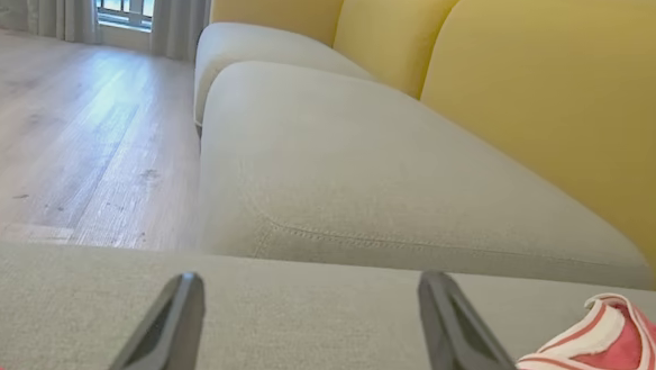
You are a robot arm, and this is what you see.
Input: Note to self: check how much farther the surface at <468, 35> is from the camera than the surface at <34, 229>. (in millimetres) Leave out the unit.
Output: 373
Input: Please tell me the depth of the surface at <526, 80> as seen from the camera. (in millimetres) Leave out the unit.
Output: 1167
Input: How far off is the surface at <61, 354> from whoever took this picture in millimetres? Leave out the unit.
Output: 250
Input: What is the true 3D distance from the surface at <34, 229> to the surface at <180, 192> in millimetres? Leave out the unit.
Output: 425
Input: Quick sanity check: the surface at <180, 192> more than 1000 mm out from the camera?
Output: yes
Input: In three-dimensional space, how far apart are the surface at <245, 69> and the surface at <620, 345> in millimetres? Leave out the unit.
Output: 1187
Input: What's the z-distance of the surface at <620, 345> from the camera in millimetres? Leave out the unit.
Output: 328
